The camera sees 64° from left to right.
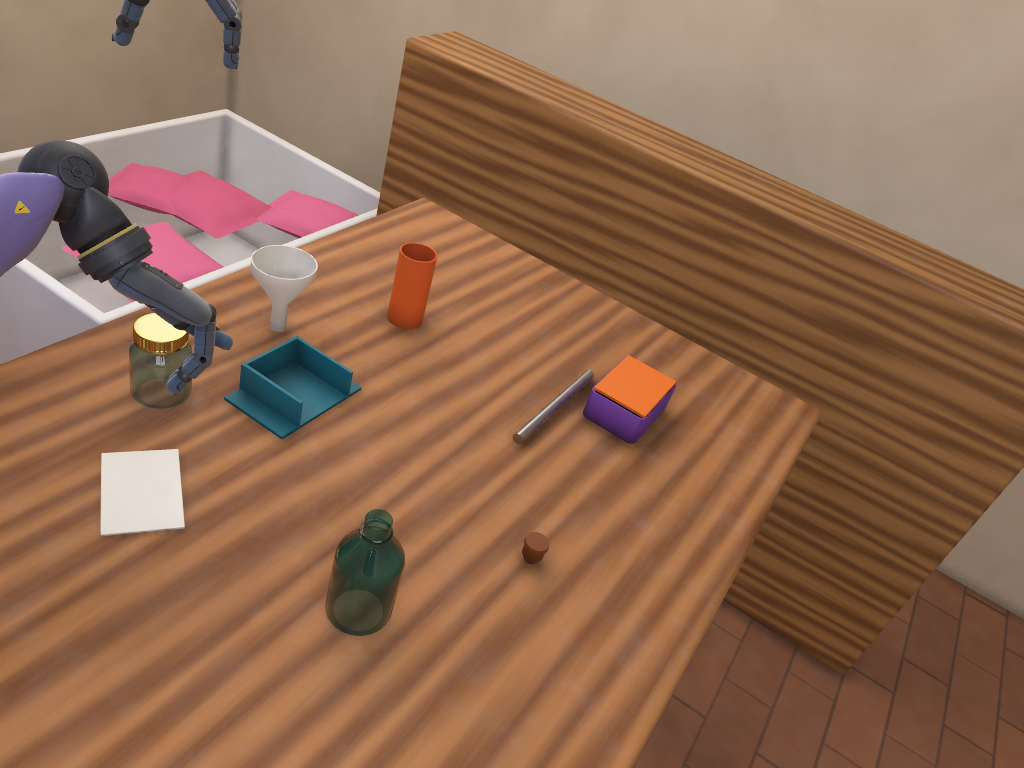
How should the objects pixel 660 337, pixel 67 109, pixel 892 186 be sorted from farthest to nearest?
pixel 67 109 → pixel 892 186 → pixel 660 337

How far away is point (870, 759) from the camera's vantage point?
1800mm

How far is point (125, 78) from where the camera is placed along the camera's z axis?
264.3 cm

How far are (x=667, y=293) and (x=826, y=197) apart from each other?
25.04 inches

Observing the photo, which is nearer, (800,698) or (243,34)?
(800,698)

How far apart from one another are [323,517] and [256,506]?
74 millimetres

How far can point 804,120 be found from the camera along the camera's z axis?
2.06 meters

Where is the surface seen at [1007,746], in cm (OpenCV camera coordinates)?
(116.4, 85.1, 192.5)

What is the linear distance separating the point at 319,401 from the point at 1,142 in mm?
1966

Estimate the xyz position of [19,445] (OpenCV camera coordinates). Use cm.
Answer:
(-54.0, 6.7, 89.9)

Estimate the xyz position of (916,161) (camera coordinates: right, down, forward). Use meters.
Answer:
(0.970, -0.534, 1.967)

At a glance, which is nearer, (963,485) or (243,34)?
(963,485)

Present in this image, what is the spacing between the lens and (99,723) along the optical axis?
692mm

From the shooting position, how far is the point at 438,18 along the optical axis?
2.47 m

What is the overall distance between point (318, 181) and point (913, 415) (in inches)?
67.31

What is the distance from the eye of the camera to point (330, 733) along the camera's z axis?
0.74 metres

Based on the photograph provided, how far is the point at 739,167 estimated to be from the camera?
68.35 inches

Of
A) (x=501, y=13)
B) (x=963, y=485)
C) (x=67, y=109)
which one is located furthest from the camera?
(x=67, y=109)

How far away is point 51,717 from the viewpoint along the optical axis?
2.251 feet

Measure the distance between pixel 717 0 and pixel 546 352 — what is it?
126.0 cm

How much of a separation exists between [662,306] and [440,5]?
1282 millimetres

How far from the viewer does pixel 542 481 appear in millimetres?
1067

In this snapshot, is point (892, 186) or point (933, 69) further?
point (892, 186)
